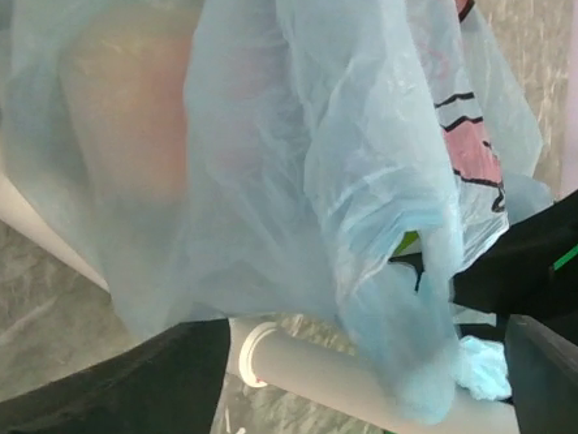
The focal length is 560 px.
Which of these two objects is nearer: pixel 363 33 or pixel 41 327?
pixel 363 33

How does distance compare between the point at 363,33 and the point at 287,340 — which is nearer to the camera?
the point at 363,33

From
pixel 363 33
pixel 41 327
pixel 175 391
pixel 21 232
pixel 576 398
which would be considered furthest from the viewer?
pixel 41 327

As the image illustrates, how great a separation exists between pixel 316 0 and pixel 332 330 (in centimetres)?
28.8

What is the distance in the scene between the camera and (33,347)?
10.04 inches

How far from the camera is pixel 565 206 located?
0.842 feet

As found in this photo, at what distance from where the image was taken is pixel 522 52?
0.60m

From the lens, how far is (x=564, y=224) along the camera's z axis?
0.25 metres

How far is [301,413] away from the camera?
0.39 metres

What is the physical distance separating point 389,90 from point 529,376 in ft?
0.26

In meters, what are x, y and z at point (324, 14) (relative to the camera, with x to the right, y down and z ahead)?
(0.010, -0.051, 0.147)

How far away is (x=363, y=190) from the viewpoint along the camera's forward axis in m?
0.15

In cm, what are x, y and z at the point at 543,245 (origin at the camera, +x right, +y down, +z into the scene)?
(12.2, 1.3, 25.3)

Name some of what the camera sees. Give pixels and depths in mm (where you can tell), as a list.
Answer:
- slanted white pipe [358, 391]: 234 mm
- bag [268, 137]: 157 mm
- peach-coloured fruit [132, 98]

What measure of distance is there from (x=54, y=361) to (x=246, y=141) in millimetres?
159

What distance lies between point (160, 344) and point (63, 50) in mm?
125

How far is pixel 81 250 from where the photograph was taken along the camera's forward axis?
21.9 cm

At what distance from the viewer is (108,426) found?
9.2 centimetres
